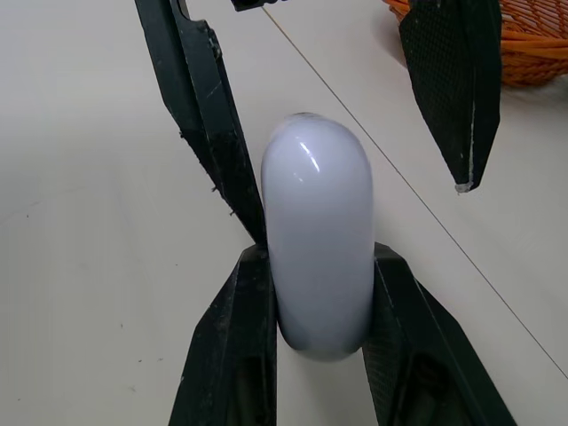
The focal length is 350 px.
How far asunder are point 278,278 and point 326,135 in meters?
0.030

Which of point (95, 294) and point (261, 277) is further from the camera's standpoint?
point (95, 294)

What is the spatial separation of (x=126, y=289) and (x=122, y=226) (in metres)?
0.048

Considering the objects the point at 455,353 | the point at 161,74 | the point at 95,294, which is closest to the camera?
the point at 455,353

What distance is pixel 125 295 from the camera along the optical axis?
201 mm

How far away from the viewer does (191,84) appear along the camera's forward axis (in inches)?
3.13

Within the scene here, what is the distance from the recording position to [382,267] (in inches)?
2.92

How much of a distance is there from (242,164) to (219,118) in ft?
0.038

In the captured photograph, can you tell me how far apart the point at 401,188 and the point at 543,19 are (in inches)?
15.77

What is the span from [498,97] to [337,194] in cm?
5.4

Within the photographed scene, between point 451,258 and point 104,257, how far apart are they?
0.756ft

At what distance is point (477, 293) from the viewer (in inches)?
8.88

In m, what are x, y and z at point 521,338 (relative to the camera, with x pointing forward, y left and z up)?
(0.209, -0.144, -0.077)

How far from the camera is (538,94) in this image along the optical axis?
39.8 cm

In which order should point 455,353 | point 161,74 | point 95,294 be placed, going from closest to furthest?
1. point 455,353
2. point 161,74
3. point 95,294

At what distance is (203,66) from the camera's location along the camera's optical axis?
78 mm

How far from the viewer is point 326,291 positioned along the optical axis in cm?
6.7

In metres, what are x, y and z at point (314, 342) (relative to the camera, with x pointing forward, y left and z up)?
(0.070, -0.006, -0.026)

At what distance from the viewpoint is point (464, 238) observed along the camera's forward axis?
25.2cm

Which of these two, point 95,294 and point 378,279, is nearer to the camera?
point 378,279

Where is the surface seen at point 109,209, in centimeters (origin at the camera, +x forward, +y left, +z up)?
(23.7, 12.2, 0.3)

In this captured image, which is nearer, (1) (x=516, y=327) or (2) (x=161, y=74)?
(2) (x=161, y=74)

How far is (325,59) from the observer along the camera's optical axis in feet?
1.324
